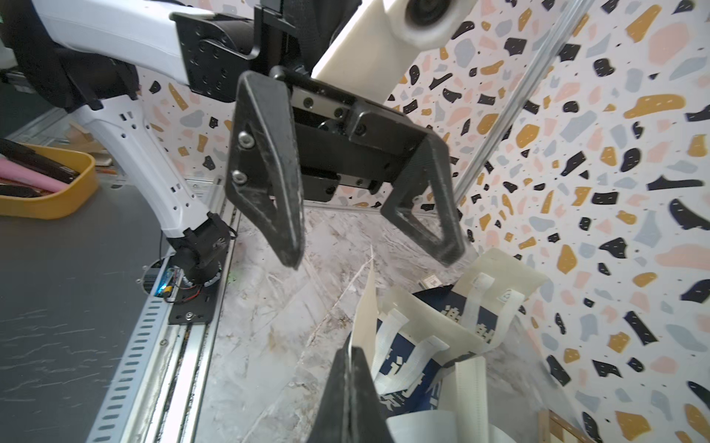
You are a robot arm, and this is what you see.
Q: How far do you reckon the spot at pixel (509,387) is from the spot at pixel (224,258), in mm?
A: 673
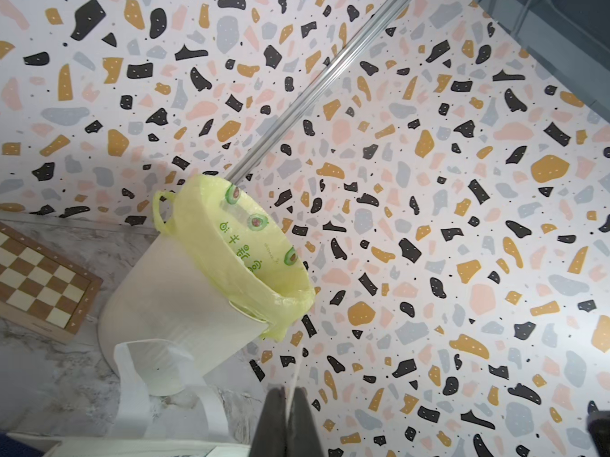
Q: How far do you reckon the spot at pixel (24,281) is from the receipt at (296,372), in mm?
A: 563
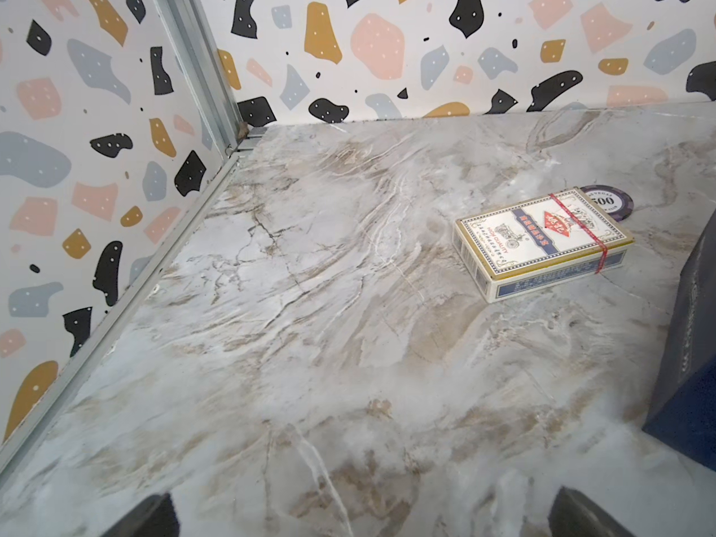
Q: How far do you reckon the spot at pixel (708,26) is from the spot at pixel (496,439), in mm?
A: 405
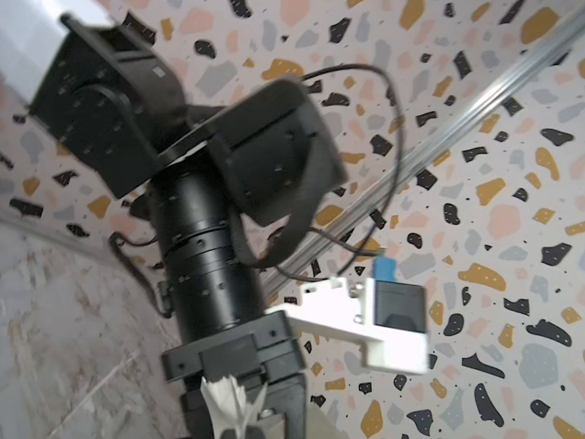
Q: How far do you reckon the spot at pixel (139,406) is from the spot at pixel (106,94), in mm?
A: 529
